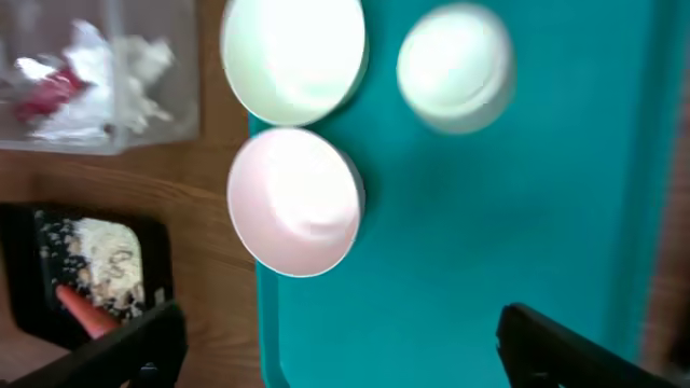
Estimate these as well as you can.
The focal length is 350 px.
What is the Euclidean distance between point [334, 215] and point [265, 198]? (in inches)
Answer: Roughly 2.6 in in a straight line.
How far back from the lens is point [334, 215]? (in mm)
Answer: Maybe 309 mm.
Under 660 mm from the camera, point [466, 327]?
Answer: yes
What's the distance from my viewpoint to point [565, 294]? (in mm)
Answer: That's 252 mm.
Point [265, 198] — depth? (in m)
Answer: Roughly 0.323 m.
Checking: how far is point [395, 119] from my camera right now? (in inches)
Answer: It's about 11.0 in away.
